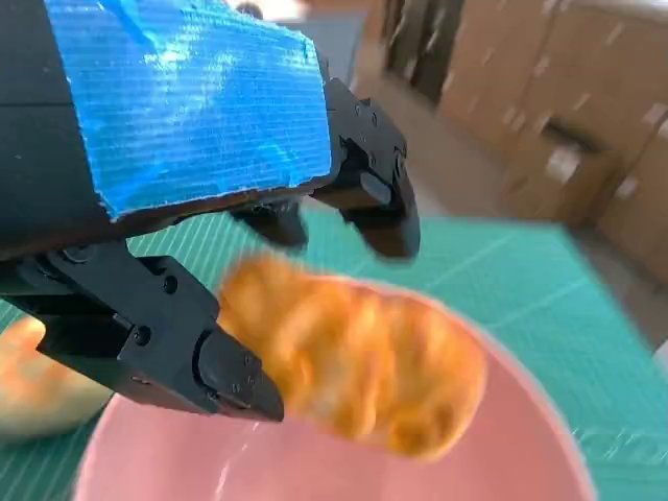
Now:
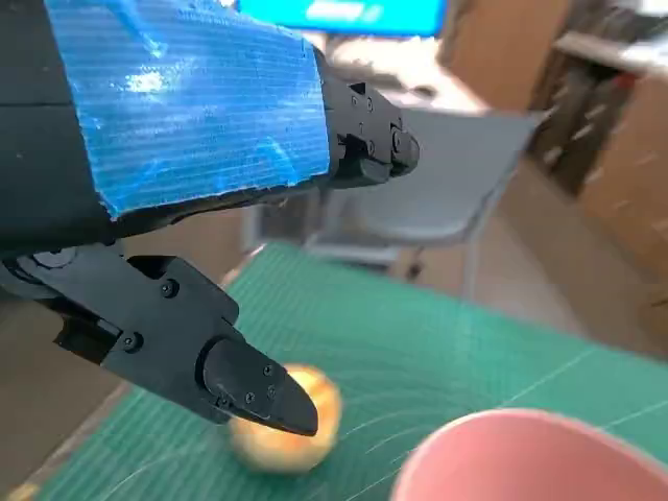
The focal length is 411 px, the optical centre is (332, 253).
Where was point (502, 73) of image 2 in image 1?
out of view
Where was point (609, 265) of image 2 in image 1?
[471, 162]
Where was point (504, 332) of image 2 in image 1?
[328, 225]
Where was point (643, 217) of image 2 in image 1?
[493, 112]
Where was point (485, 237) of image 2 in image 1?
hidden
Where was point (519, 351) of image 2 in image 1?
[342, 240]
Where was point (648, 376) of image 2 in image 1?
[466, 235]
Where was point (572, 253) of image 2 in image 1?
[439, 157]
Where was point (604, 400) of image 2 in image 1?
[424, 265]
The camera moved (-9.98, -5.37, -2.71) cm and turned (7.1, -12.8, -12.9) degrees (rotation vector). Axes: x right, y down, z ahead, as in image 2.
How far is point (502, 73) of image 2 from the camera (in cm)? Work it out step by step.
Same point in image 1: out of view, so can't triangulate
Depth ≈ 309.2 cm
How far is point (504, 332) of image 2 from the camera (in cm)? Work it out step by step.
Same point in image 1: (328, 225)
Lens distortion: small
Without the rotation = (328, 225) rotated by (-7.1, 12.8, 12.9) degrees = (421, 286)
Shift in x = 421 - 504 = -83 px
Pixels from centre = 421 - 332 = 89 px
Depth = (focal length * move right - pixels from centre * move ahead) / shift = (411 * (-9.98) - 89 * (-2.71)) / (-83) = (-4101.78 - (-241.19)) / (-83) = -3860.59 / (-83) = 46.5 cm
